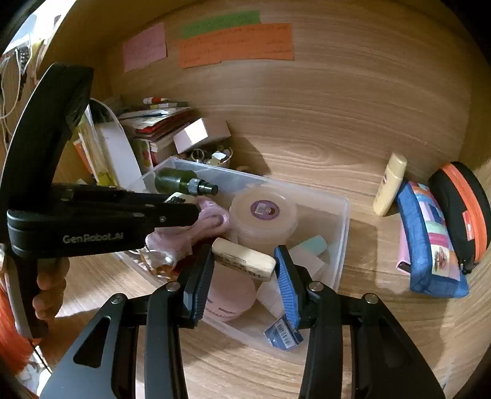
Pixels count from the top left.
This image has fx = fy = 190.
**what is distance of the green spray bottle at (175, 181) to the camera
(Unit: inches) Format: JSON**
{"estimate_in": 9.4}

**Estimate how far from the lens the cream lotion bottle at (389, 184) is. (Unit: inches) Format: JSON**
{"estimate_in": 8.2}

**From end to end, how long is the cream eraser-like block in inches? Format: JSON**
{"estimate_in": 1.5}

